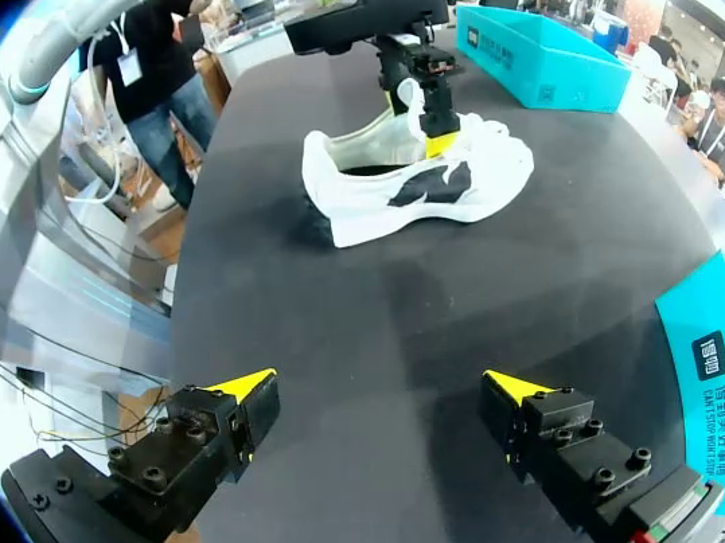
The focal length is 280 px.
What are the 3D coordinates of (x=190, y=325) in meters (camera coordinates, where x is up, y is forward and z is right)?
(-0.071, 0.318, -0.228)

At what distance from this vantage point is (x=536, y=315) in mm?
257

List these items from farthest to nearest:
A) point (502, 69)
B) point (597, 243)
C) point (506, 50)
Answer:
1. point (502, 69)
2. point (506, 50)
3. point (597, 243)

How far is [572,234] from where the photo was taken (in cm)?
28.8

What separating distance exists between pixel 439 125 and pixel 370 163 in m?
0.11

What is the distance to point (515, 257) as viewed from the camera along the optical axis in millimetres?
290

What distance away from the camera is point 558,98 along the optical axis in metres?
0.38

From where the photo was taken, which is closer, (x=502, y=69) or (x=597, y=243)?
(x=597, y=243)

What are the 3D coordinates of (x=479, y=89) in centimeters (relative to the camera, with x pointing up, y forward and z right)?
(37.6, 45.5, 23.3)

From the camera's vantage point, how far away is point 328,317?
0.968ft

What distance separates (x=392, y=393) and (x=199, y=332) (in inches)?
9.69

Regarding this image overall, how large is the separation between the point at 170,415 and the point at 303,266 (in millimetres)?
269

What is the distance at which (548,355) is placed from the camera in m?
0.24

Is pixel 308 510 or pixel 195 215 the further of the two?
pixel 195 215

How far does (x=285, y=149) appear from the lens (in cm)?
43.9

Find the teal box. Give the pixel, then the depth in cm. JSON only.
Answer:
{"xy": [536, 57], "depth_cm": 31.6}

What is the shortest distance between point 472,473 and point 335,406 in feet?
0.49

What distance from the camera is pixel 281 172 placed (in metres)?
0.41
